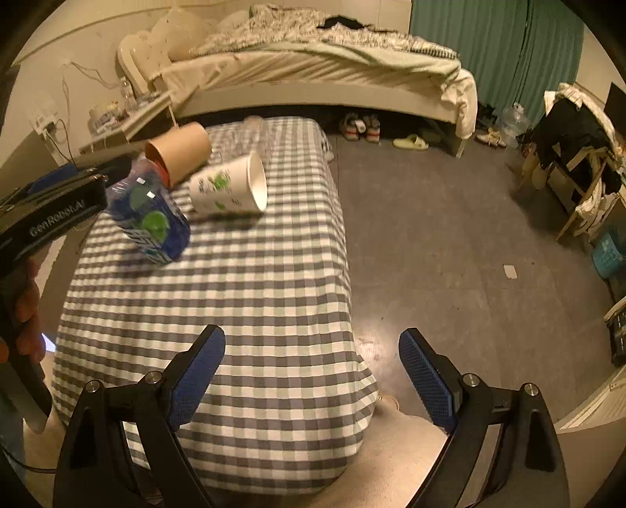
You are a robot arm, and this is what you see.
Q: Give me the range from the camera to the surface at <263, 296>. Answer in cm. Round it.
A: 23 cm
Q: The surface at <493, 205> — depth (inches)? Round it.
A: 43 in
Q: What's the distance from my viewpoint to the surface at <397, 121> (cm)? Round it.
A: 138 cm
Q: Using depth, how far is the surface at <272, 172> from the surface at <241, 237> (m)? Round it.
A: 0.12 m
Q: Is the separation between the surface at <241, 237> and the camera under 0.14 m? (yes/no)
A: No
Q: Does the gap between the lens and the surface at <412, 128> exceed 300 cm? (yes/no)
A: No
